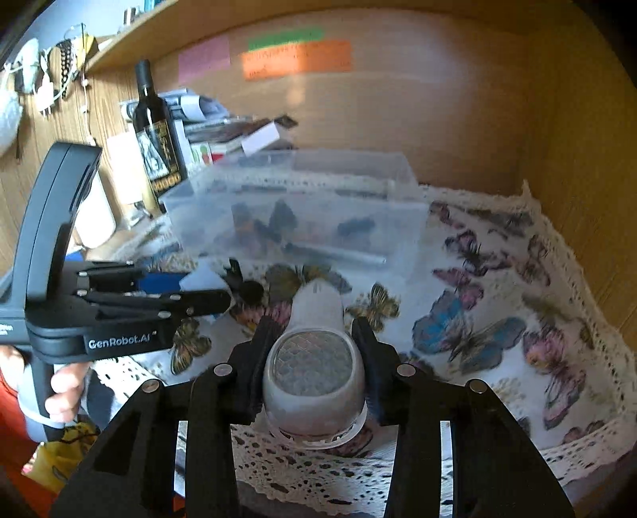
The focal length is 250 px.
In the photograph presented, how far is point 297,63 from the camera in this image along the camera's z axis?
0.33 meters

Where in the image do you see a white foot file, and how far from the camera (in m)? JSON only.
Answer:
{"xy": [317, 359], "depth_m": 0.086}

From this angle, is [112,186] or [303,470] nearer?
[303,470]

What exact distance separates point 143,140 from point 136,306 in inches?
13.35

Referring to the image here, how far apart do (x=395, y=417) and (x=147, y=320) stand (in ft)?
0.36

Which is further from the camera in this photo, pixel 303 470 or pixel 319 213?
pixel 319 213

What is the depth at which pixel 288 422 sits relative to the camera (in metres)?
0.07

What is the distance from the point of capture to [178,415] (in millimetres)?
62

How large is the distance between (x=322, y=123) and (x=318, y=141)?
3.7 centimetres

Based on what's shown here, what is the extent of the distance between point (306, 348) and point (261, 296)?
0.12 meters

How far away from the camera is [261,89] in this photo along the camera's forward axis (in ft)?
1.24

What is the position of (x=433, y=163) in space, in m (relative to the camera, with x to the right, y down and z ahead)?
(0.220, -0.183, 0.380)

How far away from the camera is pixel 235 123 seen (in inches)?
14.12

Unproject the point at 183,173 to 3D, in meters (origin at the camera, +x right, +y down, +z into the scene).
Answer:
(-0.228, -0.160, 0.371)

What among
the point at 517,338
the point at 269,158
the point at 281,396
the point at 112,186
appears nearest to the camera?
the point at 281,396

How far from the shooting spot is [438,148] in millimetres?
359

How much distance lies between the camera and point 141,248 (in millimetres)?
284

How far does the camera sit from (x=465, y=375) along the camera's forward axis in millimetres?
126
